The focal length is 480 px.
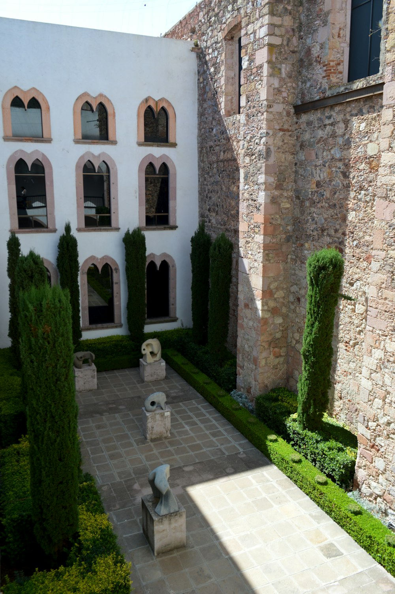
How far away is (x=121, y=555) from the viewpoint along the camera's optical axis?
293 inches

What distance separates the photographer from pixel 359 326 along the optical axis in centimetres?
977

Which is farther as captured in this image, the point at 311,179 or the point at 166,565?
the point at 311,179

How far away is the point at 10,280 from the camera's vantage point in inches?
578

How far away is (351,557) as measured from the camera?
803 centimetres

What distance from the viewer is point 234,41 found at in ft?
47.0

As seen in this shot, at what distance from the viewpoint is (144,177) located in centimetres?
1628

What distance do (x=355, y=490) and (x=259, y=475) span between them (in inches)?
80.7

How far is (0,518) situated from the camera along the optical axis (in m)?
8.02

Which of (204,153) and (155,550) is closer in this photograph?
(155,550)

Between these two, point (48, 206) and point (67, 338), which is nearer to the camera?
point (67, 338)

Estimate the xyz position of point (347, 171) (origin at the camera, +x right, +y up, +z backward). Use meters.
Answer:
(3.05, 2.55, -9.83)

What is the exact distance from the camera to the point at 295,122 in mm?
11320

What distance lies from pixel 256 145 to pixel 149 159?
5.73 metres

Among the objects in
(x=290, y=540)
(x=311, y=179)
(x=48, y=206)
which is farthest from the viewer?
(x=48, y=206)

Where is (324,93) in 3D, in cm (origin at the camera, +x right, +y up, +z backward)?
(271, 433, -1030)

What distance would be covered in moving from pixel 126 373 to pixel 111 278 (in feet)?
10.7

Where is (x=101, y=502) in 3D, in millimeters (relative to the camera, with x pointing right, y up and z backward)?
(-1773, -3784, -8922)

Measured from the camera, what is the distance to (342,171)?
998 centimetres

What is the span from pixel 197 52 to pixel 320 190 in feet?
27.4

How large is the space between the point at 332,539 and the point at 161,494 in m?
3.10

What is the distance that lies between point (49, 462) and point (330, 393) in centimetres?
644

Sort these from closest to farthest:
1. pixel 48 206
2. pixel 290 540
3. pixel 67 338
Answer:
pixel 67 338, pixel 290 540, pixel 48 206
